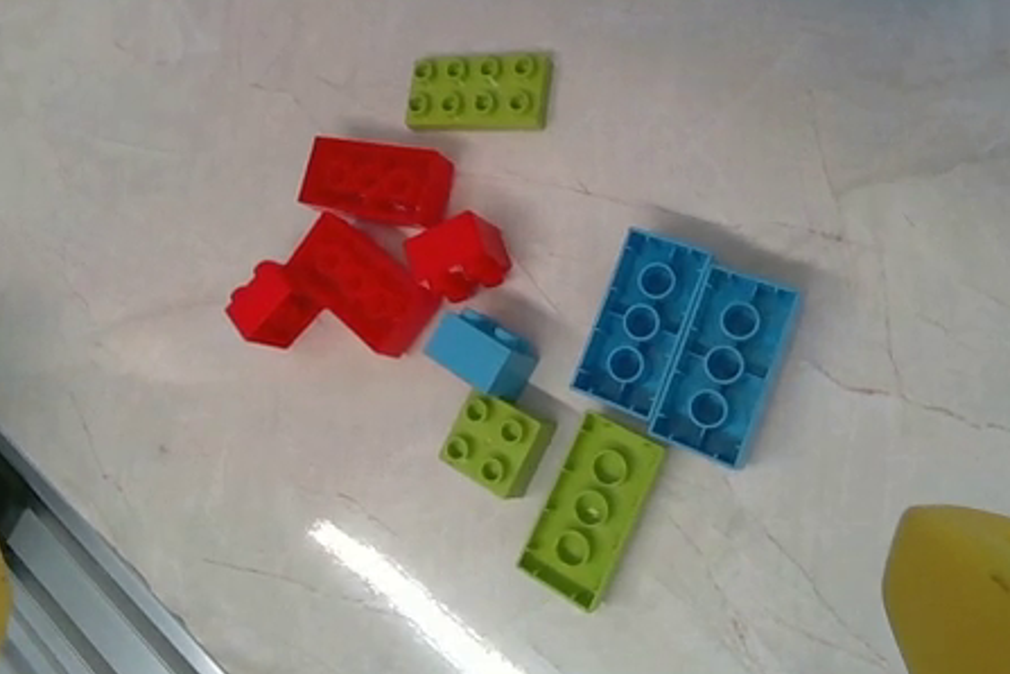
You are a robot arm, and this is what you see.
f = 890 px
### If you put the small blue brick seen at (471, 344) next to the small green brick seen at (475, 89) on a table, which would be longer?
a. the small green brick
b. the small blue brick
a.

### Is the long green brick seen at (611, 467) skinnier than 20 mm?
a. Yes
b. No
b.

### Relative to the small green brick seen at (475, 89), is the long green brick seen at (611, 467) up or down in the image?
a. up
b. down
b.

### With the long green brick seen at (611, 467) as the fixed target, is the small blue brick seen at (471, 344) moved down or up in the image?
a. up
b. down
b.

